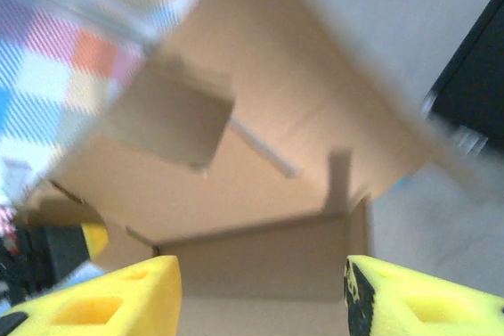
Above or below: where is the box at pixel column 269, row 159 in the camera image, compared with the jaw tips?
Above
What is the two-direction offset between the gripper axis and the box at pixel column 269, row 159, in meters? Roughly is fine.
Right 0.01 m, down 0.03 m
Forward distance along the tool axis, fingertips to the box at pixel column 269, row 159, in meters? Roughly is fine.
0.11 m
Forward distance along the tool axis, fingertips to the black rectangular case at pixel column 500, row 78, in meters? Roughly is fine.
0.22 m
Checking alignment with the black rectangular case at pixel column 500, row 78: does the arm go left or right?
Right
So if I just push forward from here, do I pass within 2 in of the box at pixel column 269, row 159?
Yes
